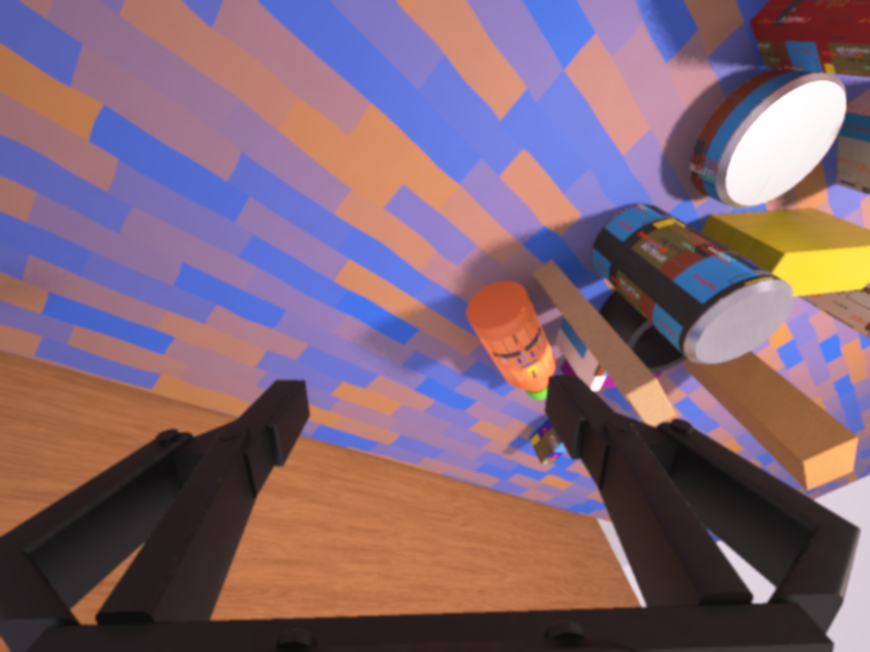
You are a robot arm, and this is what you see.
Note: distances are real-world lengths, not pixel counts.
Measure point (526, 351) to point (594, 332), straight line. 0.066 m
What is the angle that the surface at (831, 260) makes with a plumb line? 90°
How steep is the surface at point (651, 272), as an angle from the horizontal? 90°
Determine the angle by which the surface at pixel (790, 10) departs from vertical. 0°
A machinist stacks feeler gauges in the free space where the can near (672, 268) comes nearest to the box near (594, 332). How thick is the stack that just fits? 0.026 m
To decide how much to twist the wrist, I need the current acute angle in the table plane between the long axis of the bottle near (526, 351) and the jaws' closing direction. 62°
